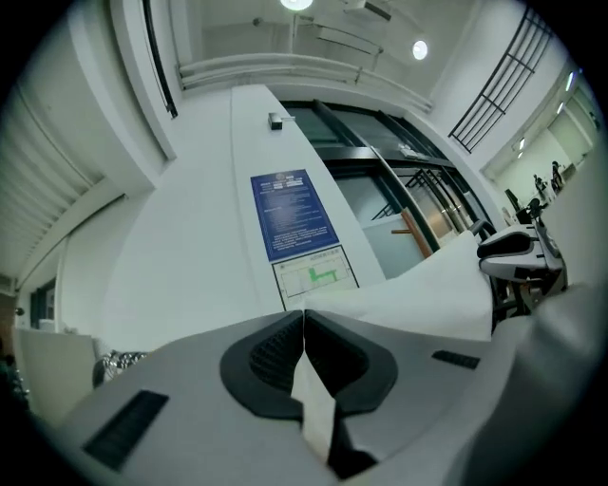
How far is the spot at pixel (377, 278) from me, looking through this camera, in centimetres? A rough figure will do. about 56 centimetres
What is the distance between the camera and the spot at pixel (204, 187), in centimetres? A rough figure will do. about 64 centimetres
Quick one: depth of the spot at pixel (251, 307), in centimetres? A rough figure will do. about 46 centimetres
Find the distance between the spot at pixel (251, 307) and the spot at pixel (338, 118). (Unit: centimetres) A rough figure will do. about 257 centimetres
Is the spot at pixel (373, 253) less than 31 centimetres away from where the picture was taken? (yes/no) no
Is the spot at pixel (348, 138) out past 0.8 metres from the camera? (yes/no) yes
